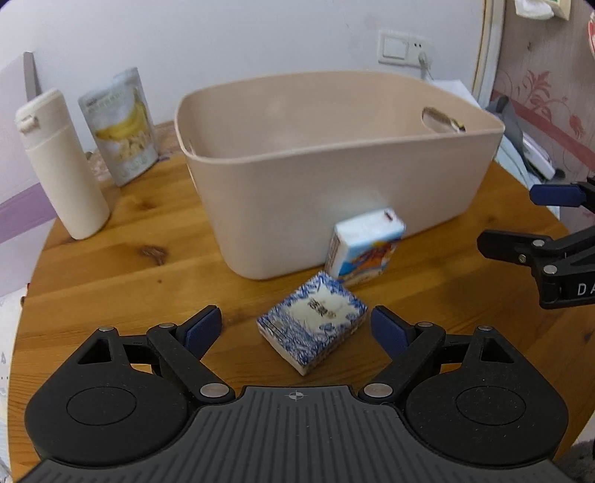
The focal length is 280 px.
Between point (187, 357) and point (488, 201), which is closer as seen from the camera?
point (187, 357)

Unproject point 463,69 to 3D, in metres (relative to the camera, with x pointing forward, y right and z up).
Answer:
(0.616, 0.518, 0.537)

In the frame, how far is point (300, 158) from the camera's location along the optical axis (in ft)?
0.450

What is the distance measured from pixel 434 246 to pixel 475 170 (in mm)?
86

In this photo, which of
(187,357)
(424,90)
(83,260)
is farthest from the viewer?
(424,90)

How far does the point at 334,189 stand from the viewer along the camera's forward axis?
160mm

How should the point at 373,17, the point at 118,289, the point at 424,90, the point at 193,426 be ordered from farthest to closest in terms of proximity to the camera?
the point at 373,17, the point at 424,90, the point at 118,289, the point at 193,426

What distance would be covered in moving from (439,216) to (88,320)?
0.349 meters

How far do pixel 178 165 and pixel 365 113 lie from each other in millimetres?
277

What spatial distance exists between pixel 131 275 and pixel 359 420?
0.817ft

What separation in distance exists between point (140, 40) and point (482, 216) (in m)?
0.654

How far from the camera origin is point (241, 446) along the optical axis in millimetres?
43

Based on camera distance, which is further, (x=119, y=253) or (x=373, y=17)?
(x=373, y=17)

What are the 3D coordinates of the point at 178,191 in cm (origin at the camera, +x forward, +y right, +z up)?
(32.3, -14.8, 6.5)

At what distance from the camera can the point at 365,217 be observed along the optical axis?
182 millimetres

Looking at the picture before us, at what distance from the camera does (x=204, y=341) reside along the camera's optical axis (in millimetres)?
119

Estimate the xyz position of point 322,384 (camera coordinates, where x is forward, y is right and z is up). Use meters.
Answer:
(0.166, 0.018, -0.094)

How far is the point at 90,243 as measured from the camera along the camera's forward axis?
263 millimetres

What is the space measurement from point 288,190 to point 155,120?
0.521 meters

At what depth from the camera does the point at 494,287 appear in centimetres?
21.2

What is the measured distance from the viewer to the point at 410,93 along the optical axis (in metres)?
0.315

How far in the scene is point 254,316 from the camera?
0.670 feet
